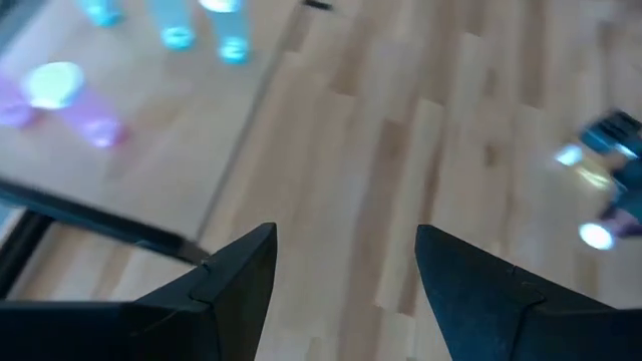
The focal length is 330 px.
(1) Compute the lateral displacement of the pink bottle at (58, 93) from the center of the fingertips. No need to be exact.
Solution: Laterally, the pink bottle at (58, 93) lies away from the gripper tips by 16 cm left.
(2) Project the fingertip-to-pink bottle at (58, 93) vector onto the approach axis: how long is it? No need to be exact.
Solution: Projected onto the approach axis, the distance from the fingertips to the pink bottle at (58, 93) comes to 9 cm.
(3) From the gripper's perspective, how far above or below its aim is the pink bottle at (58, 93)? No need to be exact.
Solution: Seen from the wrist camera, the pink bottle at (58, 93) sits off the gripper axis vertically, at 4 cm up.
